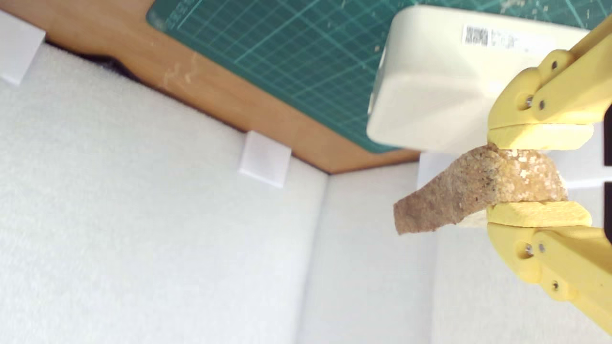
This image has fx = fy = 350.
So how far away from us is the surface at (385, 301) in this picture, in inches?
17.9 in.
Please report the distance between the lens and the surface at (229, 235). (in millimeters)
499 mm.
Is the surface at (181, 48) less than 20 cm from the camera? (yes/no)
No.
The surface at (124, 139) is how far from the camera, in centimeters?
43.8 cm.
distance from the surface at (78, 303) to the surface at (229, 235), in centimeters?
19.0 cm.
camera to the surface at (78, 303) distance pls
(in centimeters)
38.9 cm.
